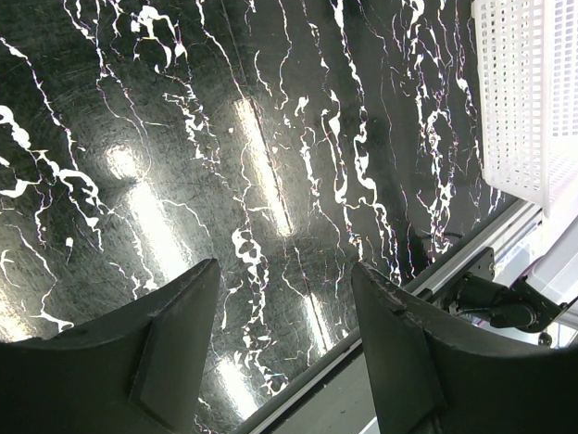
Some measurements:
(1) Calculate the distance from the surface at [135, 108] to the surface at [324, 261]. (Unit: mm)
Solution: ~247 millimeters
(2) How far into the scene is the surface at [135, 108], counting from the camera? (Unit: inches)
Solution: ~11 inches
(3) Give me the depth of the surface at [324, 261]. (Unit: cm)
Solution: ~41 centimeters
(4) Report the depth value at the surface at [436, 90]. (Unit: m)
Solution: ~0.47 meters
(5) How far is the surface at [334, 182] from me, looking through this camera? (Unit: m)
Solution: ~0.40 meters
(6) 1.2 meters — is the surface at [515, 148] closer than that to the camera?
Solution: Yes
